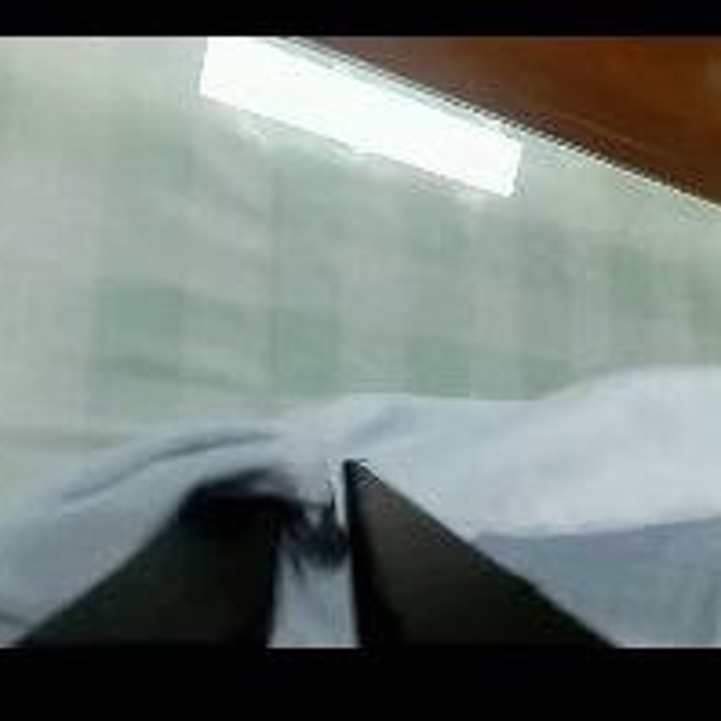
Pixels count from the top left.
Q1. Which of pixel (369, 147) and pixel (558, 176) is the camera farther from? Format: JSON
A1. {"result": "pixel (558, 176)"}

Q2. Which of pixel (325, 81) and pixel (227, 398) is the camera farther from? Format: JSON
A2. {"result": "pixel (325, 81)"}

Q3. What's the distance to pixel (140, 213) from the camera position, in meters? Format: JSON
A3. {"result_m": 0.363}

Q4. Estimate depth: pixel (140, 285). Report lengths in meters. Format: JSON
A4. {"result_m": 0.356}

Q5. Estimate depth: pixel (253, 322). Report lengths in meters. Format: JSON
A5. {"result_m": 0.385}

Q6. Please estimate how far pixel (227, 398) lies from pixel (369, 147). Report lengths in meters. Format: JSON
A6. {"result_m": 0.160}

